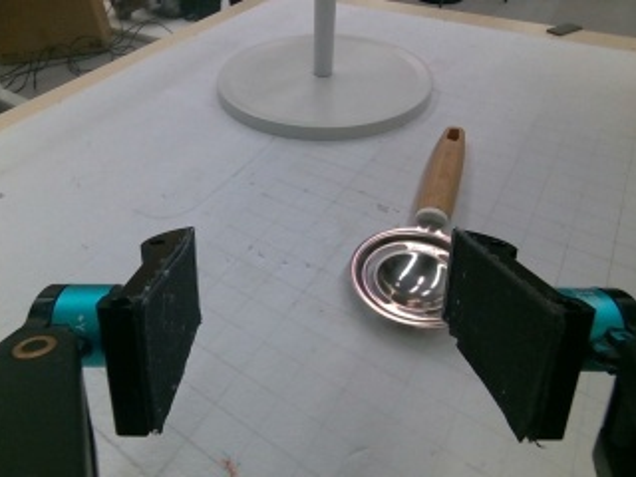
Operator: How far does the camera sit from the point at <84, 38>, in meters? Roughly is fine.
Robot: Estimated at 1.92 m.
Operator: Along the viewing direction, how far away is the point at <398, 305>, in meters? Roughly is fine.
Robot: Around 0.23 m.
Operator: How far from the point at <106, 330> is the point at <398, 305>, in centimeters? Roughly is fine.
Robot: Roughly 18 cm.
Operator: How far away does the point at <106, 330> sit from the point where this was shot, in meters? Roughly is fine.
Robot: Roughly 0.07 m.
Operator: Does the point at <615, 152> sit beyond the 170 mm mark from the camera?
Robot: Yes.
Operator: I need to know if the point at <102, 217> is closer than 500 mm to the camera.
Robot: Yes.
